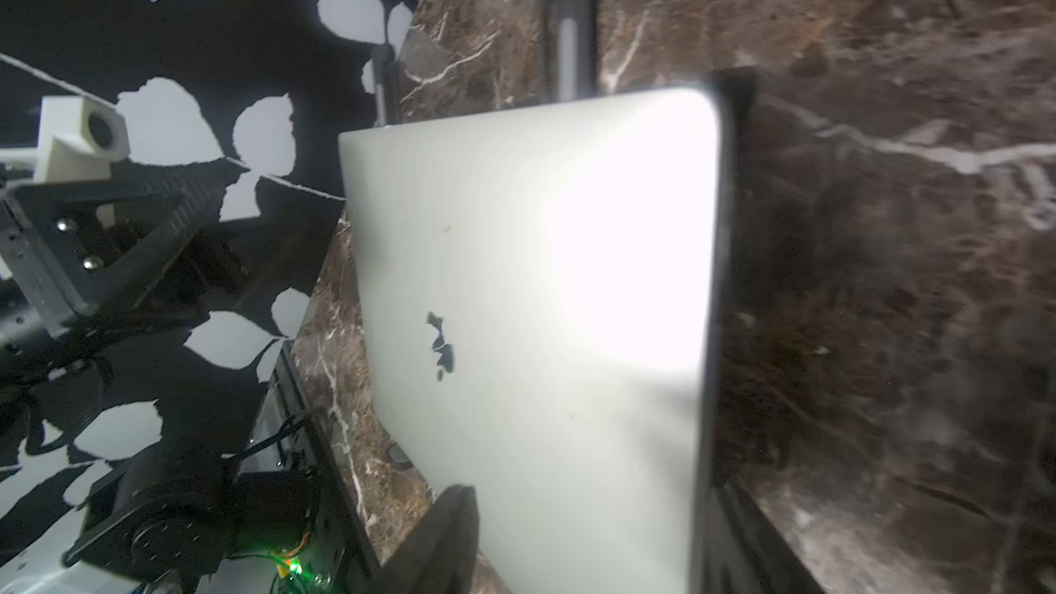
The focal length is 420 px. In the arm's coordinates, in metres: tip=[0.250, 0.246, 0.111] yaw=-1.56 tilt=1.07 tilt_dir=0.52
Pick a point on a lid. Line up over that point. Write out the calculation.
Lid: at (532, 302)
Where the gripper would land: (670, 496)
Offset right in the image: about -0.041 m
Offset up in the image: about 0.057 m
Image right, in the arm's axes = (cos(yaw), sin(yaw)) = (cos(-1.56), sin(-1.56)) = (0.011, -1.000)
Image up, in the arm's axes = (-sin(yaw), cos(yaw)) = (1.000, 0.011)
Move = offset right * image right + offset up * image up = -0.041 * (0.011, -1.000) + 0.057 * (1.000, 0.011) = (0.057, 0.042) m
New position = tip + move = (0.250, 0.246) + (0.057, 0.042) = (0.307, 0.288) m
Length of the move = sqrt(0.057^2 + 0.042^2) = 0.071 m
Lined up already (within 0.02 m)? 0.071 >= 0.02, so no
